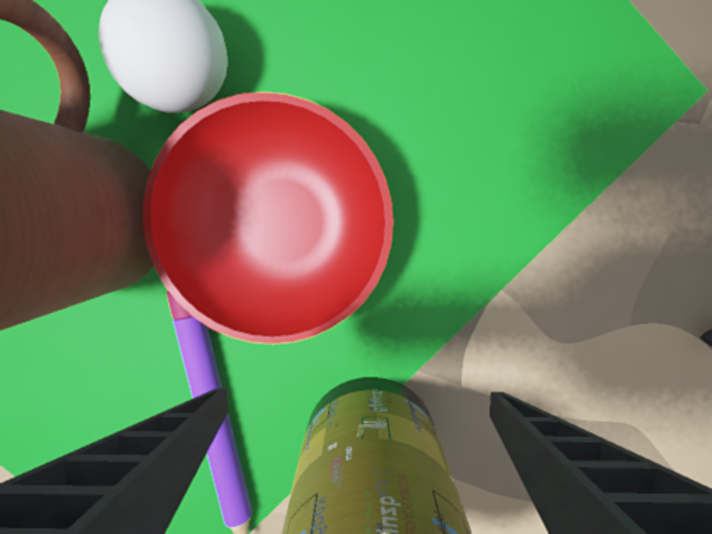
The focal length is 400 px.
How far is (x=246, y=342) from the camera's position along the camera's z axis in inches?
7.81

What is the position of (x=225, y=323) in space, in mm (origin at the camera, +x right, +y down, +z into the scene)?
(-55, 24, 168)

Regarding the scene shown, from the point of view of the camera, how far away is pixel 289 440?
20.6 centimetres

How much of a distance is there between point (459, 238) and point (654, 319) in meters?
0.107

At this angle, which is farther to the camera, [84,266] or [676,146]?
[676,146]

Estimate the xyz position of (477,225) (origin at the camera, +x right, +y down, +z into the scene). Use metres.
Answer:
(0.058, -0.020, 0.189)

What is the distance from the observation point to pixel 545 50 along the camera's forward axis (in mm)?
177

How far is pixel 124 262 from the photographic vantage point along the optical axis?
0.162 metres

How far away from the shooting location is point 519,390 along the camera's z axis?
0.670 feet

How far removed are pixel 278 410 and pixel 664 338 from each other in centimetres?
19.8

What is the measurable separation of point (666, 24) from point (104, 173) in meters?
0.246

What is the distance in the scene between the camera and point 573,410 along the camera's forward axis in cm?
20.6

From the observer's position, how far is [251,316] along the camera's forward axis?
17.7 centimetres

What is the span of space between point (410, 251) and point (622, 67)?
4.90 inches

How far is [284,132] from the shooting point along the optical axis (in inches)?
6.73

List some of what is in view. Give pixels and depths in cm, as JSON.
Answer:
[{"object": "marker", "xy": [225, 441], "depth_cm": 19.4}, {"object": "ball", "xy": [164, 52], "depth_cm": 13.8}, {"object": "bowl", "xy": [267, 217], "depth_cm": 18.5}, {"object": "mug", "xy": [64, 193], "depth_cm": 12.4}]

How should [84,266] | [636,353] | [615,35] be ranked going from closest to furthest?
[84,266] < [615,35] < [636,353]
